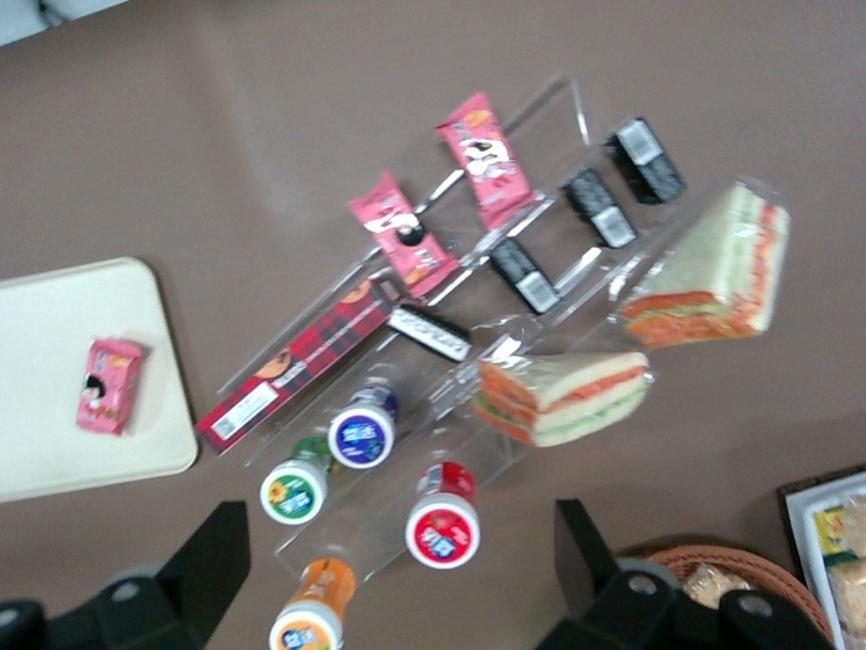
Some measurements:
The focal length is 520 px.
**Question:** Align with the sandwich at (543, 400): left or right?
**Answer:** right

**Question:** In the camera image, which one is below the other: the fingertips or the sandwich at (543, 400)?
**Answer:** the fingertips

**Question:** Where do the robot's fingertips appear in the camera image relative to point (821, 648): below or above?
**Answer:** above

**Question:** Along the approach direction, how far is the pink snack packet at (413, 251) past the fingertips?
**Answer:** 15 in

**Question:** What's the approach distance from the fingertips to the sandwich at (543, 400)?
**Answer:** 8 in

